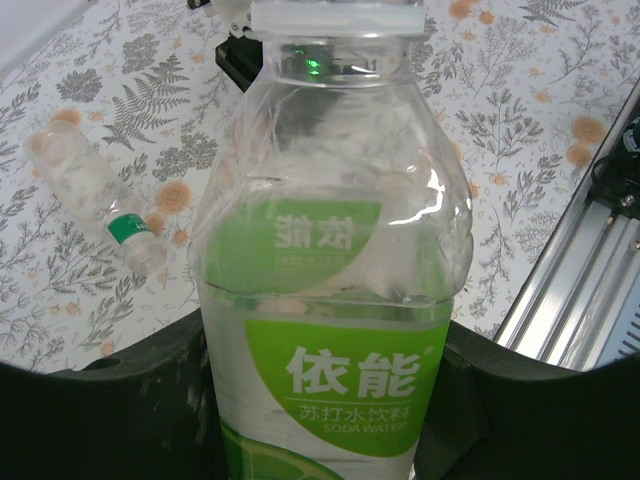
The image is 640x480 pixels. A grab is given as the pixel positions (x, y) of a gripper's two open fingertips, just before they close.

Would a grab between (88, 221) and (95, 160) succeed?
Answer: No

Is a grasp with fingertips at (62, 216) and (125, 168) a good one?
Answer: Yes

